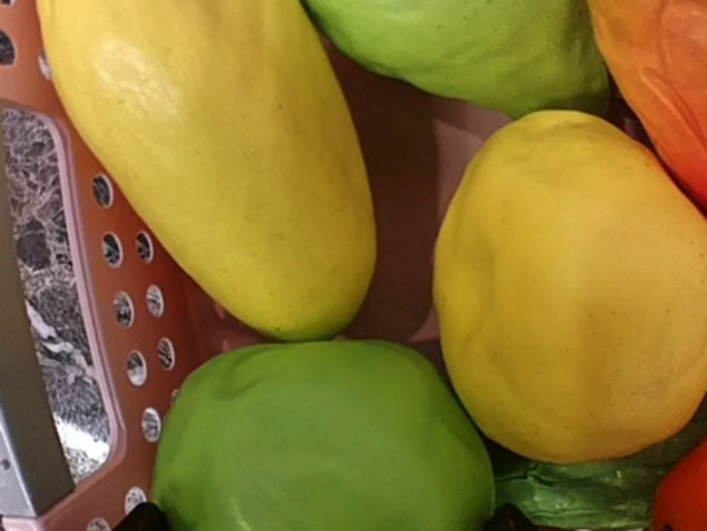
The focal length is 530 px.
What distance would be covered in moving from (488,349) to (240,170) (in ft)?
0.180

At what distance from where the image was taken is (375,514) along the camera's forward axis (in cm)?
8.3

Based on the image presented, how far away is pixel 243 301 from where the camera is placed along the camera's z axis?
0.105 m

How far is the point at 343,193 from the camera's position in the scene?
0.107 m

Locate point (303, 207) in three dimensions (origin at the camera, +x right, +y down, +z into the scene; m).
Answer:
(-0.010, -0.011, 0.100)

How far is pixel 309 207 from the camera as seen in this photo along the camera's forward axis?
10.1cm

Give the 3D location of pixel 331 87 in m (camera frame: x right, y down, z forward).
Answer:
(-0.004, -0.036, 0.104)

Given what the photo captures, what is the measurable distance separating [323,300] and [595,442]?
0.199 ft

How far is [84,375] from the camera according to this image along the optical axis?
0.161 metres

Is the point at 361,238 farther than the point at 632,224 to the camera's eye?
Yes

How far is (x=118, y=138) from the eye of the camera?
8.6 centimetres

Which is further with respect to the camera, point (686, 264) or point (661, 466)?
point (661, 466)

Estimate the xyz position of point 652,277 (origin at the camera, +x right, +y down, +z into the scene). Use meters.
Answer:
(0.050, 0.002, 0.079)

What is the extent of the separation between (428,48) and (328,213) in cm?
3.8

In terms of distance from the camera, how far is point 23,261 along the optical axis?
16.1 centimetres

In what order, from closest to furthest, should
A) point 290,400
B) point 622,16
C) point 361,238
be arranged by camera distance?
1. point 622,16
2. point 290,400
3. point 361,238

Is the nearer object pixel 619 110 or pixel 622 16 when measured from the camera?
pixel 622 16

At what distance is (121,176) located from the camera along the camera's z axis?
0.305 feet

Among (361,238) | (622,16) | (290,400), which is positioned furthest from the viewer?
(361,238)

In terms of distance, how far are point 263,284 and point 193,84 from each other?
4.1cm

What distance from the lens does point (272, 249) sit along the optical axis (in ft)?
0.328

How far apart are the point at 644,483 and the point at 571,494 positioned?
1.8 centimetres

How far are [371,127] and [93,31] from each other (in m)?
0.083
